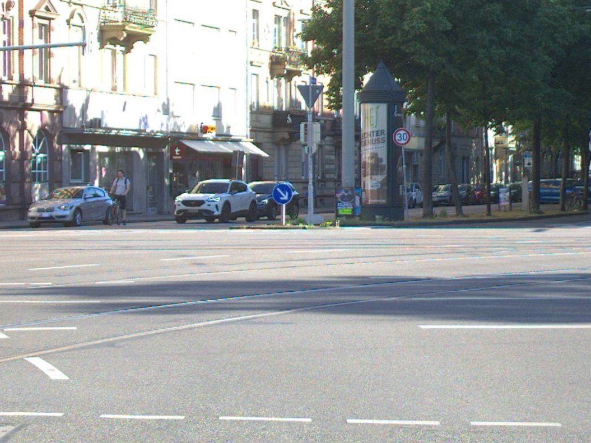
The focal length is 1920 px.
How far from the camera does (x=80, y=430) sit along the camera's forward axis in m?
10.5

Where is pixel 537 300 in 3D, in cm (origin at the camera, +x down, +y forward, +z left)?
(82, 1993, -252)

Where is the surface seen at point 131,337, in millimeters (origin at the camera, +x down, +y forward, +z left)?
(938, 15685, 1333)

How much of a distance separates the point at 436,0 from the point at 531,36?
404 cm

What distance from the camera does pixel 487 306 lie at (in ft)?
63.6

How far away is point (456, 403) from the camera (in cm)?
1183

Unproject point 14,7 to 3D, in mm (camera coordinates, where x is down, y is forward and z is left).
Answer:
(-7963, 71936, 10507)

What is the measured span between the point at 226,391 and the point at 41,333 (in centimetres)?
427

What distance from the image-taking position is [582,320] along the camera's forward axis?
17.9 meters

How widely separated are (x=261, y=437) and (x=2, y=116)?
202 ft

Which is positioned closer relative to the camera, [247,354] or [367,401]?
[367,401]

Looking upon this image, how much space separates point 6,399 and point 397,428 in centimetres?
258

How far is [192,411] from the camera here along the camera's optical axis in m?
11.2

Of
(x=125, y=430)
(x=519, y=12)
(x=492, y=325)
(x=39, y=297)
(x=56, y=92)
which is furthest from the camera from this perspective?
(x=56, y=92)

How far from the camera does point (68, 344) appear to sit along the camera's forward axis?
1514 cm

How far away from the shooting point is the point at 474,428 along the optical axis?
1081 cm

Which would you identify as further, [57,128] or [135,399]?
[57,128]

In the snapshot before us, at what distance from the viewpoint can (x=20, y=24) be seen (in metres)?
72.6

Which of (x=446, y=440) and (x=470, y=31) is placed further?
(x=470, y=31)

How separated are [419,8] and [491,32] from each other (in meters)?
2.82

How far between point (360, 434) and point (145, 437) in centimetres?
116

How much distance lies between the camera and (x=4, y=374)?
13080 mm

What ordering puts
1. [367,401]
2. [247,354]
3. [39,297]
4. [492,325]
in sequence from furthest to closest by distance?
[39,297], [492,325], [247,354], [367,401]
